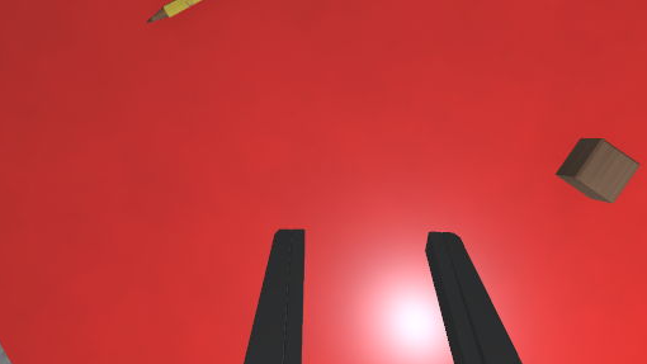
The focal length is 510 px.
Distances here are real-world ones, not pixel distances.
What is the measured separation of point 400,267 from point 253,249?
0.339 ft

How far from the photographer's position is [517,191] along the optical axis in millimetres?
353

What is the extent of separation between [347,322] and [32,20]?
0.985ft

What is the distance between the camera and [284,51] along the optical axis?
1.129 feet

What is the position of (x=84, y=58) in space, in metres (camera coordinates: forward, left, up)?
(0.344, 0.163, 0.085)

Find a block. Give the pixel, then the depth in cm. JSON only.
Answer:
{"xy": [597, 169], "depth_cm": 32.2}

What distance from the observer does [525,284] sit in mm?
358

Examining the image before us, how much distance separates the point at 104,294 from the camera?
358mm

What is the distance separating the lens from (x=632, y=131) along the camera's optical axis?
1.147 feet

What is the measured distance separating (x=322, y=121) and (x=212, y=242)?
0.114m

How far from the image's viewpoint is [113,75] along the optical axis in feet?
1.132

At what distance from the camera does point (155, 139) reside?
349 millimetres

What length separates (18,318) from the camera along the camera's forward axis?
359mm

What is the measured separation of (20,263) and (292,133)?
8.29 inches

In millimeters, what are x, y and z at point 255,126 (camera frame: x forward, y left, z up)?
(348, 47, 38)
